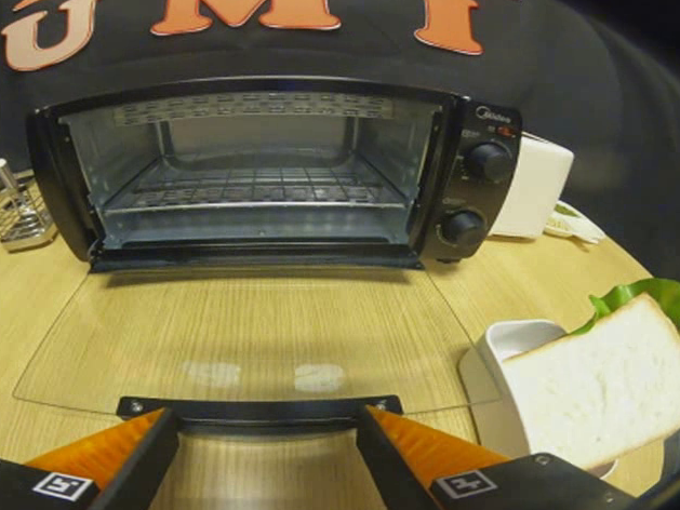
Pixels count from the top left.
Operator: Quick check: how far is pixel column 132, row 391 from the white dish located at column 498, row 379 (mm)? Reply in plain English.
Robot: Best guess: 239 mm.
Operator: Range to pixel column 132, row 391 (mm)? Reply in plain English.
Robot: The camera is 190 mm from pixel column 132, row 391.
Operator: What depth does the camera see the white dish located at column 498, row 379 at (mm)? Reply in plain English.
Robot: It's 190 mm away.
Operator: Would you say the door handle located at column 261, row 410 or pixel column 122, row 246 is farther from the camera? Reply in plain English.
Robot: That's pixel column 122, row 246.
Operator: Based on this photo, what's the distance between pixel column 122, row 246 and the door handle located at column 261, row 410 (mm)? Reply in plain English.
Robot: Close to 209 mm.
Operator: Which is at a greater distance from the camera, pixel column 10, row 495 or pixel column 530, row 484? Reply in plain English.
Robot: Pixel column 530, row 484, by depth.
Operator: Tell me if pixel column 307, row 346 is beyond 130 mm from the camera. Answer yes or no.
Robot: Yes
